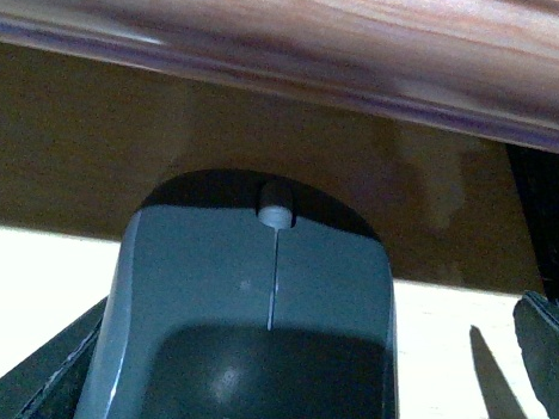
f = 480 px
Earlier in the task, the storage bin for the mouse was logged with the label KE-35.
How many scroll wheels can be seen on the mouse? There is one scroll wheel.
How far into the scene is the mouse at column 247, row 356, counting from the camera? 8.0 cm.
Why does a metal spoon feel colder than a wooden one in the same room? Metal conducts heat away from your hand faster than wood does.
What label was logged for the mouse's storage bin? KE-35
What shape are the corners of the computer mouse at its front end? The front corners of the mouse are rounded.
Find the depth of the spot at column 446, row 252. 13.4 cm.
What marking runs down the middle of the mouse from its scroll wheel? A thin straight line
